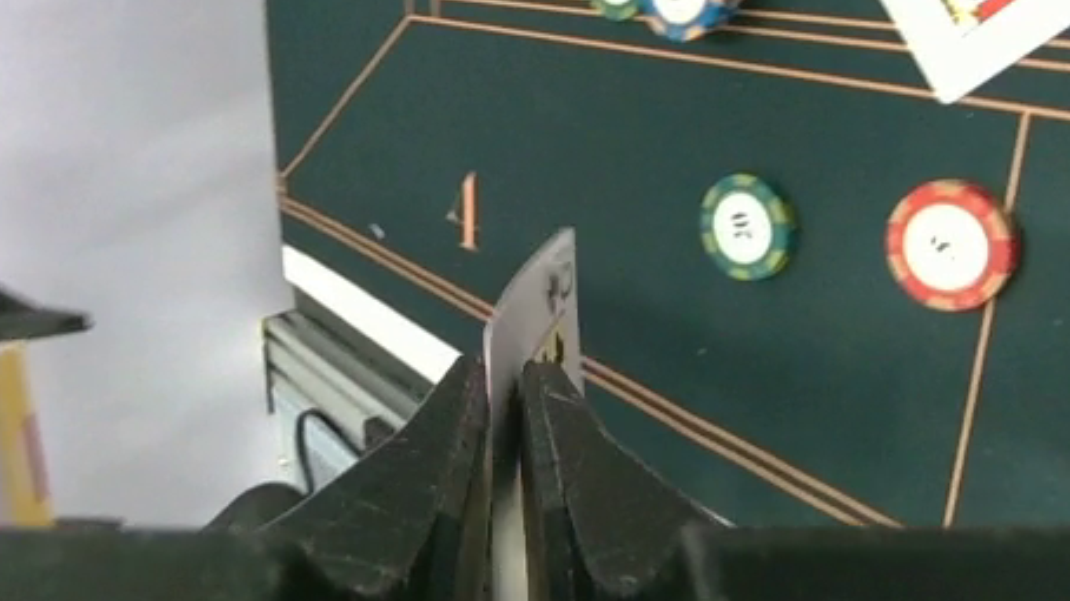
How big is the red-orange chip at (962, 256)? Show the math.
Actual span ≈ 3.9 cm
Edge pixels: (904, 198), (997, 291)
Span in the image = sqrt((997 - 904)^2 + (291 - 198)^2) = 132 px
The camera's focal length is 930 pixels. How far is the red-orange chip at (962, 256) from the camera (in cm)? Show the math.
Depth = focal length * actual span / span in the image = 930 * 3.9 / 132 = 27.5 cm
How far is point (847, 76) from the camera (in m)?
0.308
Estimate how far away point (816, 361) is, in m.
0.340
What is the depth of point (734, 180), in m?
0.346
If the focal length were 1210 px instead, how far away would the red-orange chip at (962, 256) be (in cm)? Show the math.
Depth = focal length * actual span / span in the image = 1210 * 3.9 / 132 = 35.8 cm
